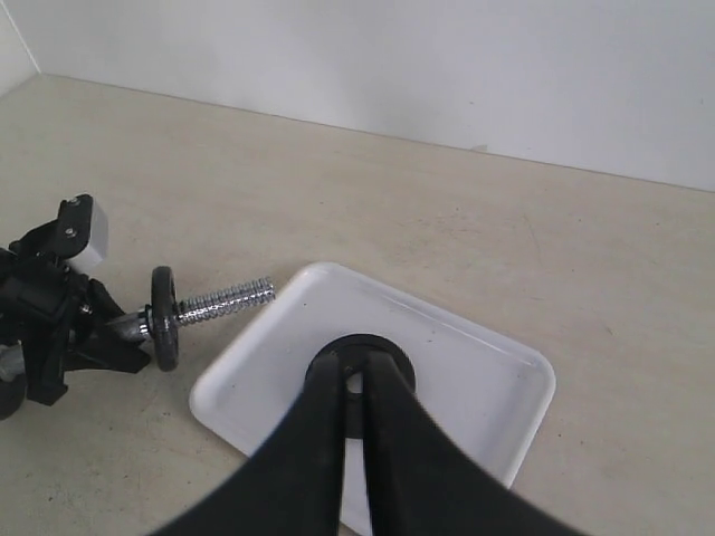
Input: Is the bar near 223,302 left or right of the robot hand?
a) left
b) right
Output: a
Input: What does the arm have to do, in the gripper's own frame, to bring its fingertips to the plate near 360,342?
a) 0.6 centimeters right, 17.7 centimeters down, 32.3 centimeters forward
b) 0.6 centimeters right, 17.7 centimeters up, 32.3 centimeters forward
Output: a
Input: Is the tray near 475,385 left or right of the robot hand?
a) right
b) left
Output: a
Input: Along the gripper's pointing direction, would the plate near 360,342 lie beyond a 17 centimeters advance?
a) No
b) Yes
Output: b
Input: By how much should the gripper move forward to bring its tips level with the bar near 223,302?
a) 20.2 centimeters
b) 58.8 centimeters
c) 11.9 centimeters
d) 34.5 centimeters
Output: d
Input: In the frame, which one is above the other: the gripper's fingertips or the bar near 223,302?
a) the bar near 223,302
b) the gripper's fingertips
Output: a
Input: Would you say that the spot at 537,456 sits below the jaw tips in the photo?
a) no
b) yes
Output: b
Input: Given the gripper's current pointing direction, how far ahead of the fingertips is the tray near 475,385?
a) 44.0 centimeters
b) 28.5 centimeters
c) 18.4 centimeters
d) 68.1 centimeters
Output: b
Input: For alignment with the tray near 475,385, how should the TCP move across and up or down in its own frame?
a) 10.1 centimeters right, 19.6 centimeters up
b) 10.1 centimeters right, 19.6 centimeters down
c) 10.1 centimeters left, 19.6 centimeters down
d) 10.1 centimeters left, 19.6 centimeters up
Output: b
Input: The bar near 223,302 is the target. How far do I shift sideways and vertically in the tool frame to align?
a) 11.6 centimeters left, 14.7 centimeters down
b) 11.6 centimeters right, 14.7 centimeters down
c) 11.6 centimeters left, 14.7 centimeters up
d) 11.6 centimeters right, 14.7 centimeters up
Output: a
